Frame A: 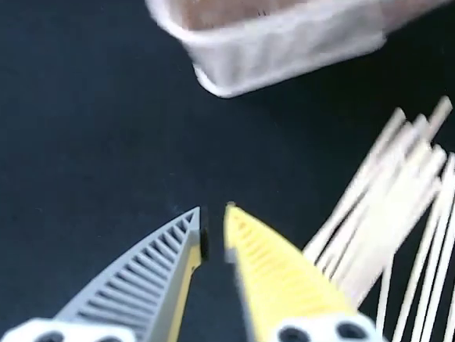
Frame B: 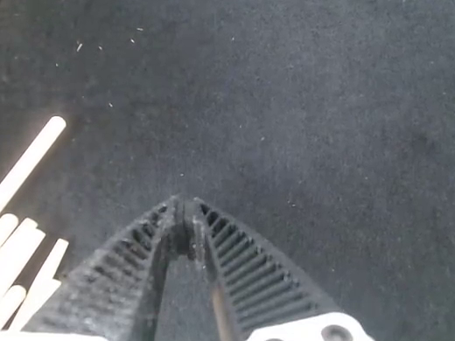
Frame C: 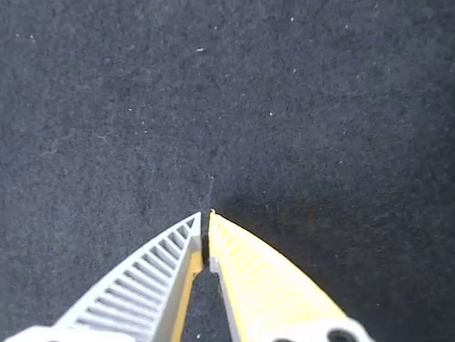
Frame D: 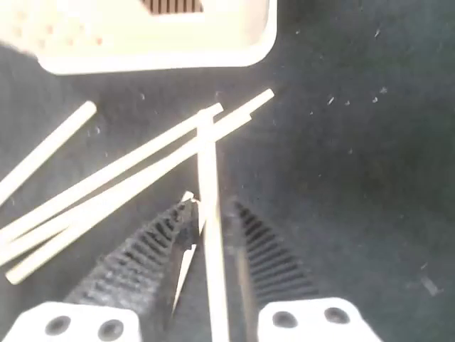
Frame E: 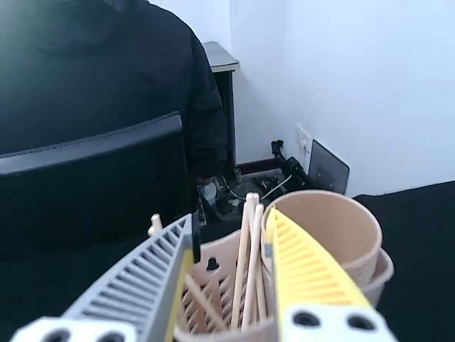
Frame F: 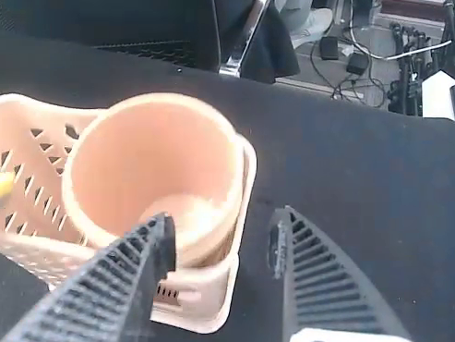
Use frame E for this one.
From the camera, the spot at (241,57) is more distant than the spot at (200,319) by 1.32 meters.
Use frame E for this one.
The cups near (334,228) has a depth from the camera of 0.25 meters.
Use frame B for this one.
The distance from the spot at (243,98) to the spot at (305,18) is 0.04 meters.
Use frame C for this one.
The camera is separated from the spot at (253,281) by 0.09 meters.
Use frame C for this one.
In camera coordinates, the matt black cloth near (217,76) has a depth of 0.12 meters.
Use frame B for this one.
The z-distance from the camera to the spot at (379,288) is 0.15 meters.
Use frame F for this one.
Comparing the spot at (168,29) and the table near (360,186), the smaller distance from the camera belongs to the table near (360,186).
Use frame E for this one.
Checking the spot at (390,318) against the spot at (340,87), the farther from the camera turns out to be the spot at (340,87).
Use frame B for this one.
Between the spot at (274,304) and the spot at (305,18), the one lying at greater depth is the spot at (305,18).
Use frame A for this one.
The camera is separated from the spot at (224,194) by 0.28 meters.
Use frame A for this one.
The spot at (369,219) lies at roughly 0.27 meters from the camera.
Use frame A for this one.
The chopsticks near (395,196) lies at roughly 0.27 meters from the camera.
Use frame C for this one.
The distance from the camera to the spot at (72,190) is 0.13 meters.
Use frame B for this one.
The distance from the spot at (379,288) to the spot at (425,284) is 0.02 meters.
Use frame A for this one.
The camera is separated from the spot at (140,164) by 0.28 meters.
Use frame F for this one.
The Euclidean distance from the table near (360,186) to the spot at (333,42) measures 1.28 meters.
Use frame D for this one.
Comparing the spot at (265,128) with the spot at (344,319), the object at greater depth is the spot at (265,128).
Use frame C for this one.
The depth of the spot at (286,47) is 0.12 meters.
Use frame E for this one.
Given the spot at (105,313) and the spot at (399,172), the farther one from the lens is the spot at (399,172).
